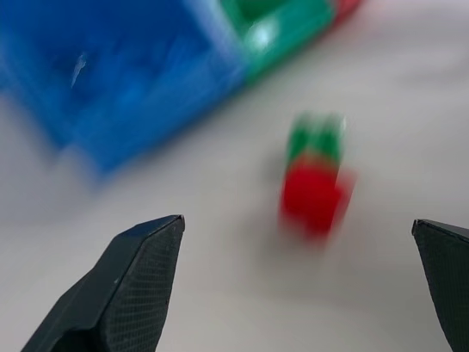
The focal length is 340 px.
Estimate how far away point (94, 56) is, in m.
0.27
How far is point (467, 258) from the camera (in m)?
0.07
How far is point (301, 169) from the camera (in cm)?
20.2
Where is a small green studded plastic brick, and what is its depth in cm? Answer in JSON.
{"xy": [316, 135], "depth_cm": 23.1}
